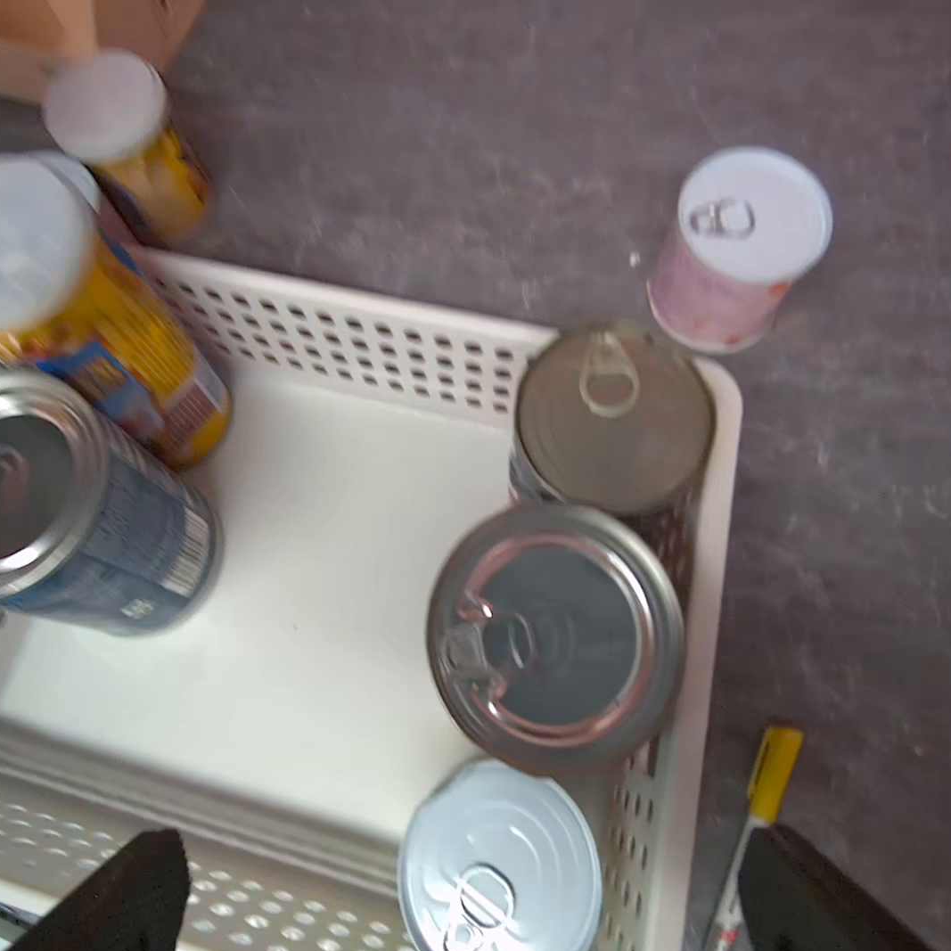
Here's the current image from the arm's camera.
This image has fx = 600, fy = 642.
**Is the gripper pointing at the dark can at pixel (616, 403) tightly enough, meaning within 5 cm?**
no

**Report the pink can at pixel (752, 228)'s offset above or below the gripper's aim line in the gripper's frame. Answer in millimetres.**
up by 77 mm

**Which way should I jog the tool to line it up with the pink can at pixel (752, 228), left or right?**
right

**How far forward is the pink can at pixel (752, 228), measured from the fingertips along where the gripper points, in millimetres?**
273 mm

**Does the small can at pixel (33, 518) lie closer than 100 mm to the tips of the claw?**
no

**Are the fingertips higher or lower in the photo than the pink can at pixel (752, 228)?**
lower

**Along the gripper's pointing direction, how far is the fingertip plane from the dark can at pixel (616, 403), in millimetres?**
160 mm

